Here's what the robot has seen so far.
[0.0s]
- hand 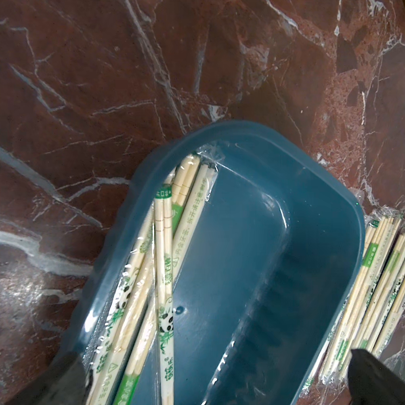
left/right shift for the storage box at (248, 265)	right by 2.7 cm
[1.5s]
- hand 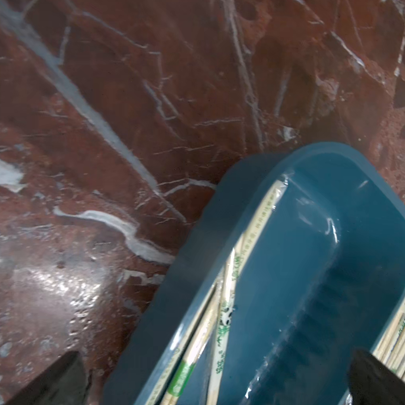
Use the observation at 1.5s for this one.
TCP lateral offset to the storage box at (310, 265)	right by 8.4 cm
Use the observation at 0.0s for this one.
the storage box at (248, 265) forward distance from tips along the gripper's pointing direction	11.5 cm
